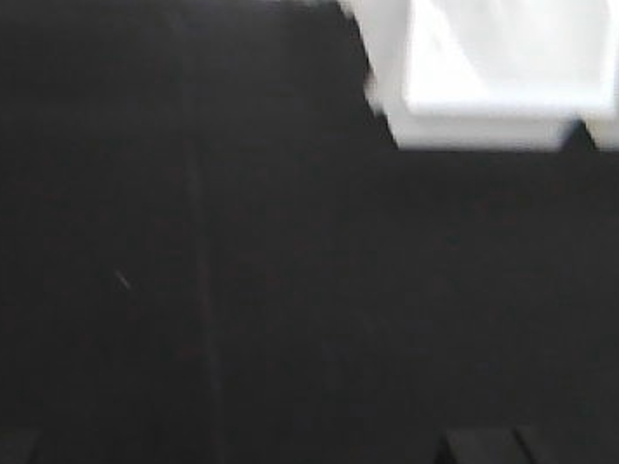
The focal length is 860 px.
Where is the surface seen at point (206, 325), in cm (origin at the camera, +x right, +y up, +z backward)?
(-6.1, -5.6, -50.2)

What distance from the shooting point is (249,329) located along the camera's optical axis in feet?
1.658

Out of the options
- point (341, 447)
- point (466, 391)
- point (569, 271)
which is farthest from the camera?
point (569, 271)

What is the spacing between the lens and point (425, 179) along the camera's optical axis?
2.046ft

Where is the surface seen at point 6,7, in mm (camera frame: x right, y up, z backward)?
(-244, 180, -685)

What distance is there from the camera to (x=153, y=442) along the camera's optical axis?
0.443 m

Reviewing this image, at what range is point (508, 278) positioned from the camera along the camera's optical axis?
571 millimetres

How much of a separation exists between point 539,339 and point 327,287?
134 mm

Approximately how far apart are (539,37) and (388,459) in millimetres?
371

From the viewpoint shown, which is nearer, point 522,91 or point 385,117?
point 522,91

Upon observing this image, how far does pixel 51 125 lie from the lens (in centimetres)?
59.8

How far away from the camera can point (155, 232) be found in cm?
54.6

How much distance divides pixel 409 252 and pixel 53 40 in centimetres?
32.5

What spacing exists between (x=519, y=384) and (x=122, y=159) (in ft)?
0.977

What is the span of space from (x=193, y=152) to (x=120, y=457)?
243 millimetres

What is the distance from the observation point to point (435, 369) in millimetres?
509

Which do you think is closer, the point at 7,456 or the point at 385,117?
the point at 7,456

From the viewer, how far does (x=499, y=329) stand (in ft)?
1.771

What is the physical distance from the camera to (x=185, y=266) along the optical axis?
1.739 feet

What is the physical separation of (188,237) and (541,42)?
319 millimetres

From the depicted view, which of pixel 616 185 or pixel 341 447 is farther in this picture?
pixel 616 185

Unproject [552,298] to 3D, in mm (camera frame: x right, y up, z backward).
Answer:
(155, -43, -566)

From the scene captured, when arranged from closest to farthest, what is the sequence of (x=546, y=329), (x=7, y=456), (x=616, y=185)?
(x=7, y=456) < (x=546, y=329) < (x=616, y=185)
